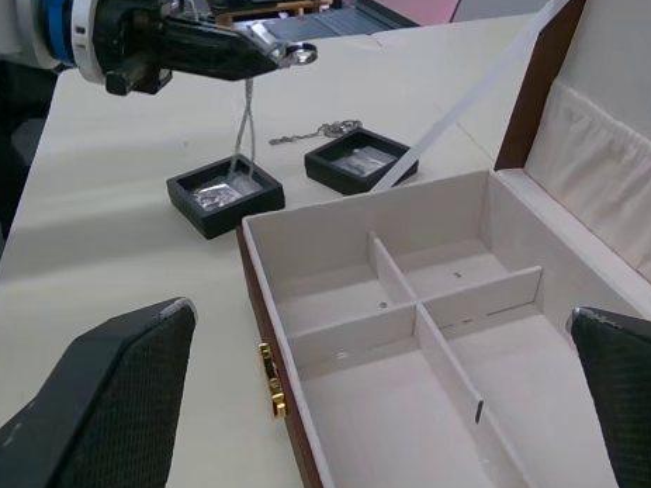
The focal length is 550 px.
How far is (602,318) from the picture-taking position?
9.0cm

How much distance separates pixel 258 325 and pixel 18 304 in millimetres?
164

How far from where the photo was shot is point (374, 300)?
335mm

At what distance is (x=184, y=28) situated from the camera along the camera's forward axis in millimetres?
360

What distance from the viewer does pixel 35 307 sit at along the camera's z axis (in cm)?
35.8

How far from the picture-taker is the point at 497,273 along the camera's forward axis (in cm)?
34.2

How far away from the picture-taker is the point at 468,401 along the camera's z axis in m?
0.252

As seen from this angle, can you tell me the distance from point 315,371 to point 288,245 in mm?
82

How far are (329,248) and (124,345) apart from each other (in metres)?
0.272

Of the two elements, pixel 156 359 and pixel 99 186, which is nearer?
pixel 156 359

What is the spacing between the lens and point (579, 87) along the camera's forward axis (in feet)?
1.026

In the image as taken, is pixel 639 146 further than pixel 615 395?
Yes

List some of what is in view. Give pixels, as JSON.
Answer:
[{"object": "chain", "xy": [245, 131]}]

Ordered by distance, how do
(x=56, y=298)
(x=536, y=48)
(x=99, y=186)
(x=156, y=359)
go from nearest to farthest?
(x=156, y=359) → (x=536, y=48) → (x=56, y=298) → (x=99, y=186)

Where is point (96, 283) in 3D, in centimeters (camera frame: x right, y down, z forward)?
(-15.4, 2.7, 37.3)

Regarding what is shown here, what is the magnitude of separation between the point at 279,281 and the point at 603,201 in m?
0.193

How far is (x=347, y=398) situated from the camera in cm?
27.8

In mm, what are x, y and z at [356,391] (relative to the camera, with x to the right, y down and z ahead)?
(16, 77, 281)
